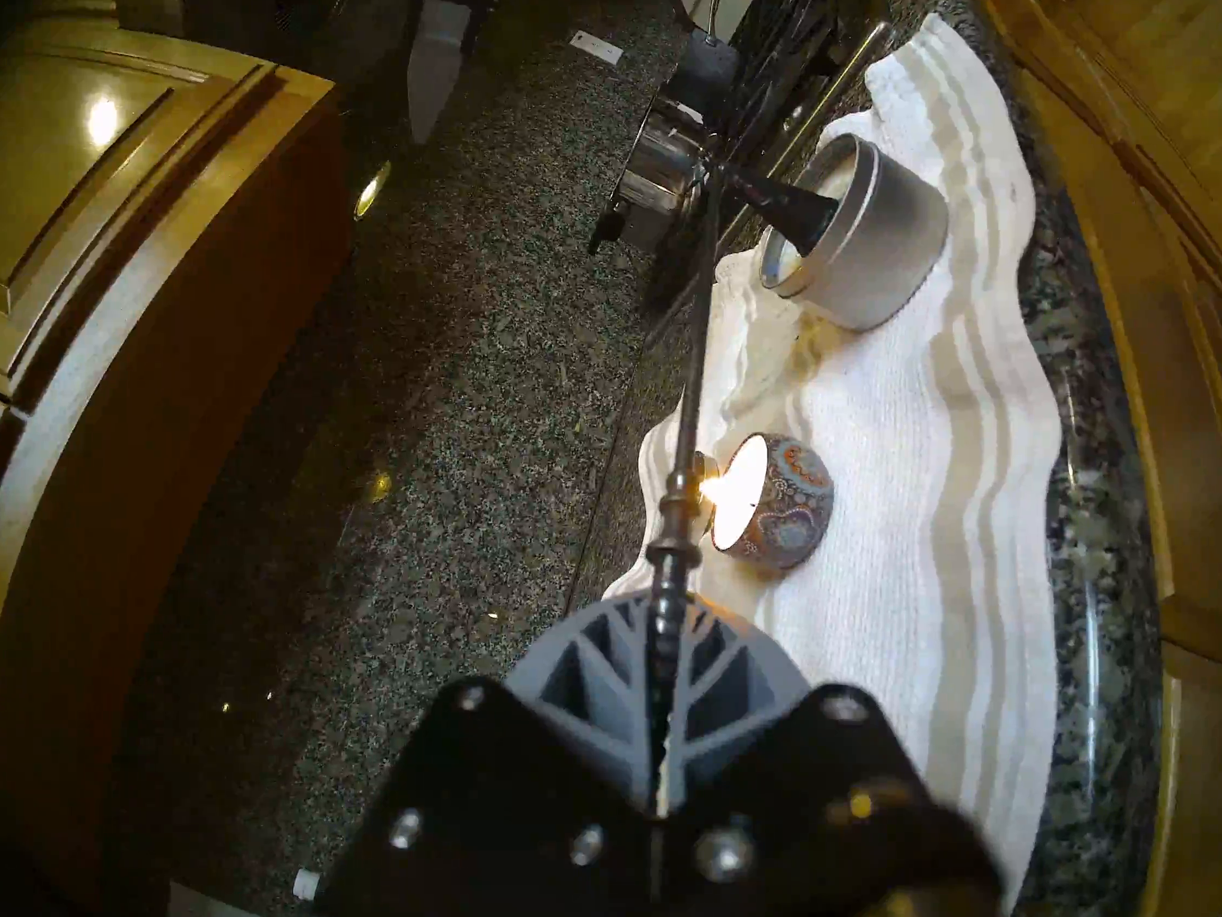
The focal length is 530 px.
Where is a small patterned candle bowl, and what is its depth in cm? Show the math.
Location: (774, 496)
Opposite edges: (747, 561), (788, 437)
Span in the image = sqrt((788 - 747)^2 + (561 - 437)^2) = 131 px
Physical span: about 5.7 cm
Depth = focal length * physical span / span in the image = 530 * 5.7 / 131 = 23.1 cm
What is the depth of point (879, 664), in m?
0.173
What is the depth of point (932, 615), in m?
0.160
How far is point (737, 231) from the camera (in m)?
0.560
